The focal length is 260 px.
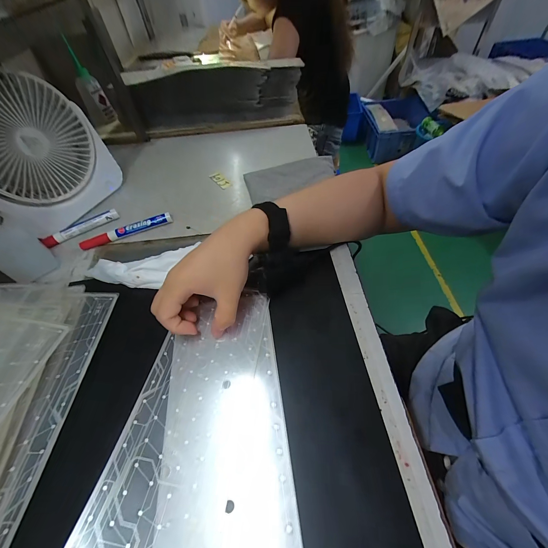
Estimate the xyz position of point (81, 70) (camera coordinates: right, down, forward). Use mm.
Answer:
(-473, -501, 629)

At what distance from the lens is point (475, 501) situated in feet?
1.03

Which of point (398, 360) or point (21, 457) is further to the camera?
point (398, 360)

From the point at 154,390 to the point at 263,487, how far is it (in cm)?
13.8

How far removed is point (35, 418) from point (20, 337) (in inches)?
3.14

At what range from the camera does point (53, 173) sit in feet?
1.30

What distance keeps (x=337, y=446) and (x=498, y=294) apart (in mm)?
220

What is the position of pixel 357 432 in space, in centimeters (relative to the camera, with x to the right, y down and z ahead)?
(7.6, 14.5, 23.5)

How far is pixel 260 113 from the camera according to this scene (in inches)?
25.82

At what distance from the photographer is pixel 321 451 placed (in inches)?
9.04

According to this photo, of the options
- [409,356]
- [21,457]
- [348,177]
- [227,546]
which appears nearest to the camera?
[227,546]

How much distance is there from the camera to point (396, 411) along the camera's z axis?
0.784 feet

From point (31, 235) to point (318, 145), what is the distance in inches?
42.06

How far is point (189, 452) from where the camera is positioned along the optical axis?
0.23m

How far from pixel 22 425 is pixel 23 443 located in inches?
0.70

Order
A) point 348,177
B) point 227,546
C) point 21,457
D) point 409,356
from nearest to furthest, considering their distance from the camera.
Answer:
point 227,546
point 21,457
point 348,177
point 409,356

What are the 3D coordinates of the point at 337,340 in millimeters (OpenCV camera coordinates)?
(71, 74, 285)

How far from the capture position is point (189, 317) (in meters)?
0.29

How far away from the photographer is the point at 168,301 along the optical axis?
0.861ft

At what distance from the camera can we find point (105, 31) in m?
0.90

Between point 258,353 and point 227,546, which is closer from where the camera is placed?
point 227,546

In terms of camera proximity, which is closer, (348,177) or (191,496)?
(191,496)
